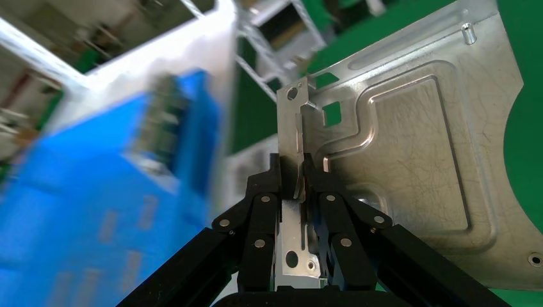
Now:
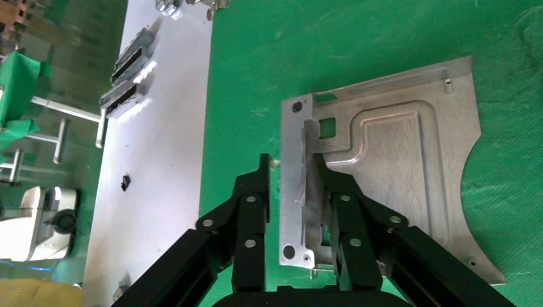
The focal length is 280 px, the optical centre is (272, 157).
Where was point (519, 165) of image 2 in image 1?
out of view
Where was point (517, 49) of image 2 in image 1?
out of view
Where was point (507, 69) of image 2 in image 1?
out of view
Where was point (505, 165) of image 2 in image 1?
out of view
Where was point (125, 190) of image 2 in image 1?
out of view
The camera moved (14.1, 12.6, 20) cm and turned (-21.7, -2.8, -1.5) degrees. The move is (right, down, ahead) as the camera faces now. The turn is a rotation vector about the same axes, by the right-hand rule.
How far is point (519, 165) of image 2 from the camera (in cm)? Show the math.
In image 1: out of view, so can't triangulate
Depth ≈ 13.9 cm
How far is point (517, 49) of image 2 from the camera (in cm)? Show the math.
In image 1: out of view, so can't triangulate
Depth ≈ 15.1 cm
